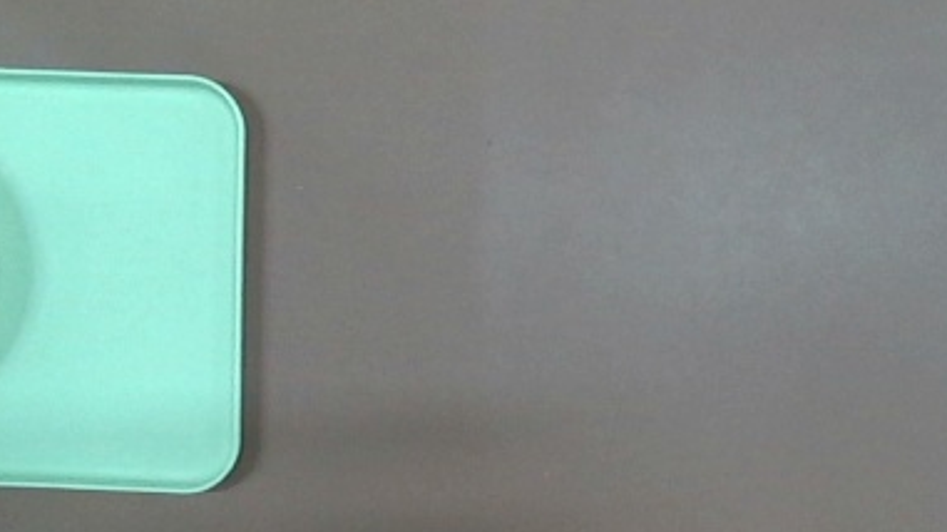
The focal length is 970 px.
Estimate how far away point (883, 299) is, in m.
0.618
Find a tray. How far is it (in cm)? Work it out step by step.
Position in the image: (93, 379)
Endpoints: (6, 483), (19, 71)
Size in the image = sqrt((19 - 6)^2 + (483 - 71)^2) = 412 px
Actual size: about 26.6 cm
Depth = focal length * actual size / size in the image = 970 * 26.6 / 412 = 62.6 cm
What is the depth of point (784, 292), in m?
0.618
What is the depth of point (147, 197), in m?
0.612
